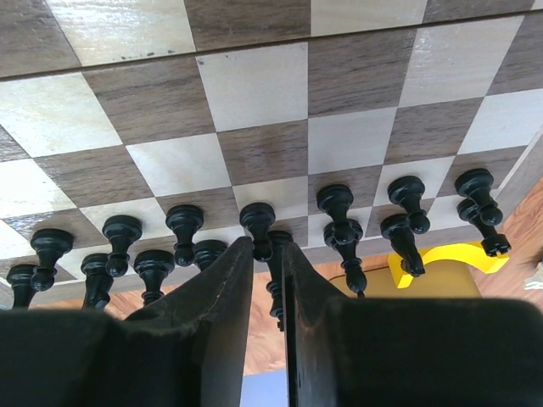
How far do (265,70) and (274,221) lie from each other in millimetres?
81

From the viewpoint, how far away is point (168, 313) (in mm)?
76

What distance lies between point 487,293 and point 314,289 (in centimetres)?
37.4

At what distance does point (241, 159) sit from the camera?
134 millimetres

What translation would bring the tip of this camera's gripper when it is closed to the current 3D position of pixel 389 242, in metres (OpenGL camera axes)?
(0.068, -0.004, -0.053)

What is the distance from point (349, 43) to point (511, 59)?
5.4 cm

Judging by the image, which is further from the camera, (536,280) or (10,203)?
(536,280)

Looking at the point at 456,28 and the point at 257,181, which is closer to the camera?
the point at 456,28

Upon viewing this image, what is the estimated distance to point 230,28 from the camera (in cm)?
9.3

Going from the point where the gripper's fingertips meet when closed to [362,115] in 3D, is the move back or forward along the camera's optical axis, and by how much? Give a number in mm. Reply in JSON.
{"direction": "back", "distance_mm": 27}

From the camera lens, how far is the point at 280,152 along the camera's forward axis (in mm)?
133

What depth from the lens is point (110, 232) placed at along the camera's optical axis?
15.1 centimetres

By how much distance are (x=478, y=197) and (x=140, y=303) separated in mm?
248

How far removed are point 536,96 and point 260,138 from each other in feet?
0.32

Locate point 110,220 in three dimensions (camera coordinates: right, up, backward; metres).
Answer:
(-0.066, -0.007, -0.152)

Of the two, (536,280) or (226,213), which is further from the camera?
(536,280)

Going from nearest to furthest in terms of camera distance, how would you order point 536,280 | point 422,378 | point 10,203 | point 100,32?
point 422,378
point 100,32
point 10,203
point 536,280

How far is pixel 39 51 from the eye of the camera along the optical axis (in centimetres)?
9.2

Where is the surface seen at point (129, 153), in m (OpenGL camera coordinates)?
(-0.048, 0.017, -0.124)

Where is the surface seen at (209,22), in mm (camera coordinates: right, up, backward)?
(-16, 46, -91)

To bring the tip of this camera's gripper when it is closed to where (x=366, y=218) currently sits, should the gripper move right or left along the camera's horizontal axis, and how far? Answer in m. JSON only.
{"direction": "right", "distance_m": 0.049}

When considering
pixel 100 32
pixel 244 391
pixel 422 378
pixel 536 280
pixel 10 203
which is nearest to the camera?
pixel 422 378

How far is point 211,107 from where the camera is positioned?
112 mm

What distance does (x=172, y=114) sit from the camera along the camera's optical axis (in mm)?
113

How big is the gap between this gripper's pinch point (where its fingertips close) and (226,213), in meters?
0.02

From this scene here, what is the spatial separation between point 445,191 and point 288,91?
0.10m

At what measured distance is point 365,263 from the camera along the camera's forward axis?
0.919ft
